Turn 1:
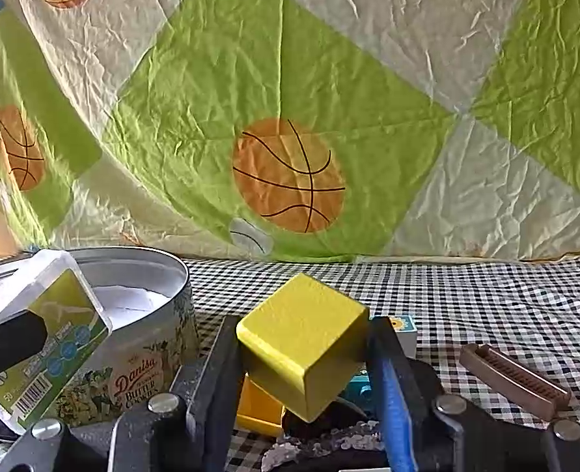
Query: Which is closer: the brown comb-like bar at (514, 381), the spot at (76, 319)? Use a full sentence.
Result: Comparing the brown comb-like bar at (514, 381) and the spot at (76, 319), the smaller distance from the camera belongs to the spot at (76, 319).
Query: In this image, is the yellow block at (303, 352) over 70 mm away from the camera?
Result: Yes
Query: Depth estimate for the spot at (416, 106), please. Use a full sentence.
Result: The camera is separated from the spot at (416, 106) by 490 mm.
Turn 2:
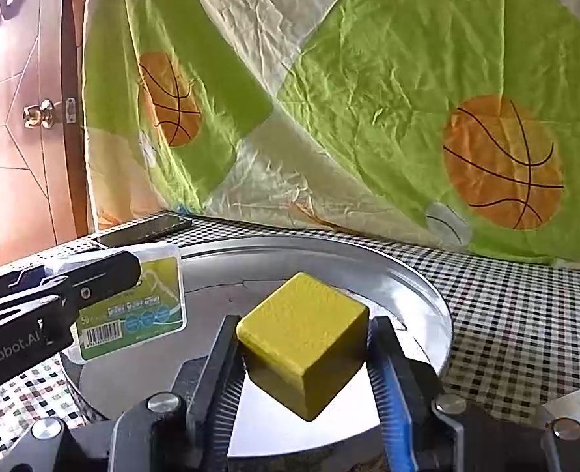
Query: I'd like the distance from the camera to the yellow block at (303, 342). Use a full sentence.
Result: The z-distance from the camera to the yellow block at (303, 342) is 98 mm.
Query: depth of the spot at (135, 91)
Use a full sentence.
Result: The camera sees the spot at (135, 91) at a depth of 656 mm.
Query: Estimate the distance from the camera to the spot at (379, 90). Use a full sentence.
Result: The spot at (379, 90) is at a depth of 463 mm.
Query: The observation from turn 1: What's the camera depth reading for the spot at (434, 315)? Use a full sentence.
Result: The spot at (434, 315) is at a depth of 383 mm.
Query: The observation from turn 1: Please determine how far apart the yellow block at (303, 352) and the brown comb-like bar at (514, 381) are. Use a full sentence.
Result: As the crow flies, the yellow block at (303, 352) to the brown comb-like bar at (514, 381) is 211 mm.
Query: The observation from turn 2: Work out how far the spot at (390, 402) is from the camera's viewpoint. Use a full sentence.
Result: The camera is separated from the spot at (390, 402) by 83 mm.
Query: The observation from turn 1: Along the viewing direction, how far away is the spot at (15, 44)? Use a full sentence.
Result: Looking through the camera, the spot at (15, 44) is about 578 mm away.
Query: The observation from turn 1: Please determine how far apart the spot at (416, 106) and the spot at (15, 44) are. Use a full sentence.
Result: Going straight from the spot at (416, 106) to the spot at (15, 44) covers 738 mm.
